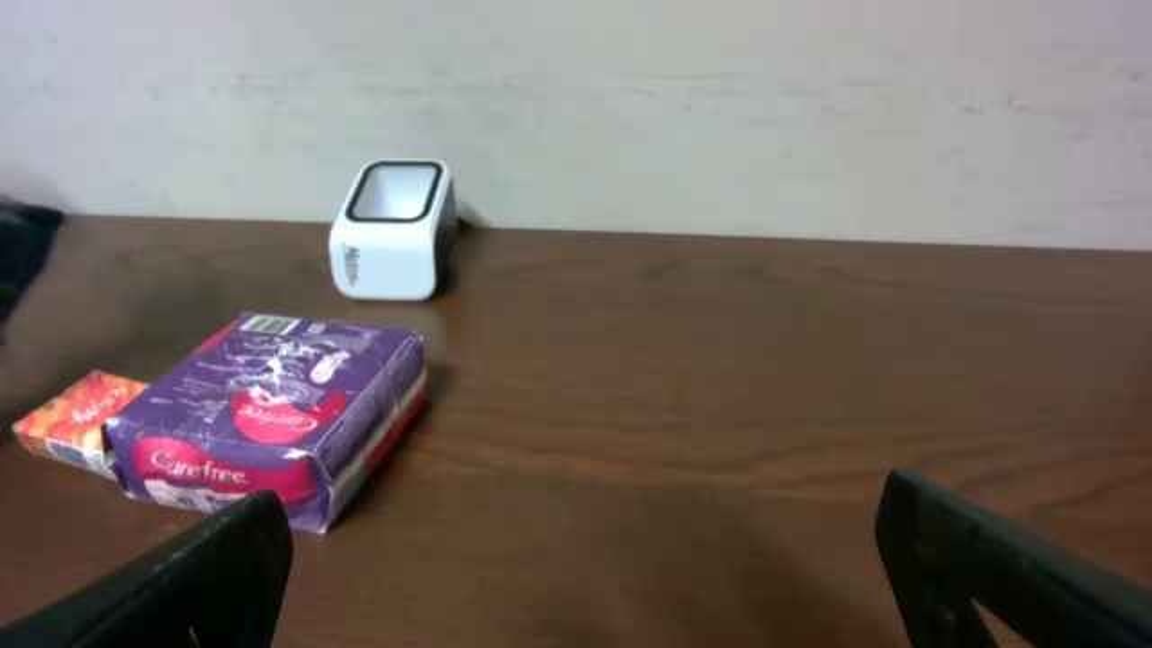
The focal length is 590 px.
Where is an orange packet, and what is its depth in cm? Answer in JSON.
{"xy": [58, 431], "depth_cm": 31.1}
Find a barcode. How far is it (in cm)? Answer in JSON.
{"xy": [265, 323], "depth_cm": 35.2}
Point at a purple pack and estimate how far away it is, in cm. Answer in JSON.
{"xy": [278, 414], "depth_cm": 28.0}
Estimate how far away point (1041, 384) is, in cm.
38.5
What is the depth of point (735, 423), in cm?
35.7
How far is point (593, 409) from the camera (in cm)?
37.1
